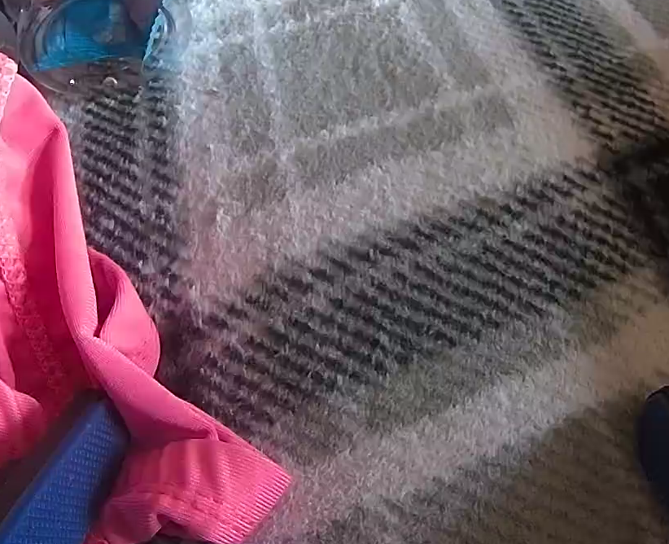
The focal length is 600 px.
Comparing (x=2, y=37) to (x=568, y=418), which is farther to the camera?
(x=2, y=37)

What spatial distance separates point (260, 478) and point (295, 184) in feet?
0.227

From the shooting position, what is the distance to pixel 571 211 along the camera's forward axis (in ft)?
0.425

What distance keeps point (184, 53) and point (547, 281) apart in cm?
12.0

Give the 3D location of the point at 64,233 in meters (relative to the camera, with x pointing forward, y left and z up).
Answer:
(0.088, 0.042, 0.005)

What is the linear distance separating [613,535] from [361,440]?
0.050 m

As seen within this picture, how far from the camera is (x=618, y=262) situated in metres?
0.122

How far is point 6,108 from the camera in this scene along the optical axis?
3.33 inches

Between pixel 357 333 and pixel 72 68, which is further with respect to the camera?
pixel 72 68

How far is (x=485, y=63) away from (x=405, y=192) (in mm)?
51

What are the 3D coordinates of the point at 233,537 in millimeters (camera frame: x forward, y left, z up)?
(97, 18, -46)

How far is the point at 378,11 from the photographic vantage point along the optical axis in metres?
0.172

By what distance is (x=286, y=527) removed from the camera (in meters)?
0.101

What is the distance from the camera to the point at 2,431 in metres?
0.081

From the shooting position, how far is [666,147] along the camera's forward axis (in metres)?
0.137

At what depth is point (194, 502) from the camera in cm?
8.7

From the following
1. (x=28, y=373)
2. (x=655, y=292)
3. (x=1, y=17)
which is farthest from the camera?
(x=1, y=17)

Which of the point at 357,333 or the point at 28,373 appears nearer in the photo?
the point at 28,373

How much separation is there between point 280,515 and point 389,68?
115 millimetres

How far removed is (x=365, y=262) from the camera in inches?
5.01

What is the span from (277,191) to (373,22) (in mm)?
67

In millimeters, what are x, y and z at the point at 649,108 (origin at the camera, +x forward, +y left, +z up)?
(144, -85, 43)

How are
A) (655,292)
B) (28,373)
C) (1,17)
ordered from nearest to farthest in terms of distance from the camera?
(28,373) < (655,292) < (1,17)
